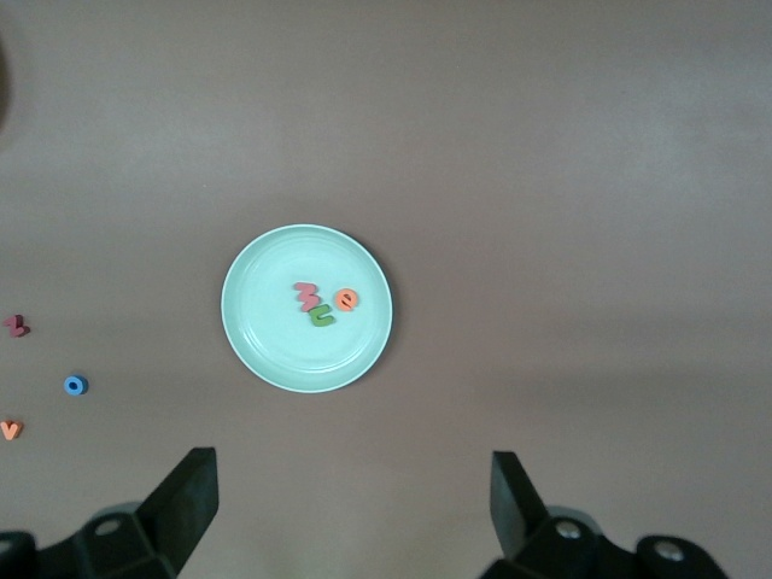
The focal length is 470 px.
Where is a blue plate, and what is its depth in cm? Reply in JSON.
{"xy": [296, 355], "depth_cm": 56.7}
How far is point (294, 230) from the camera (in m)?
0.53
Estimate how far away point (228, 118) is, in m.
0.53
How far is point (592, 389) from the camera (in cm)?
56.1
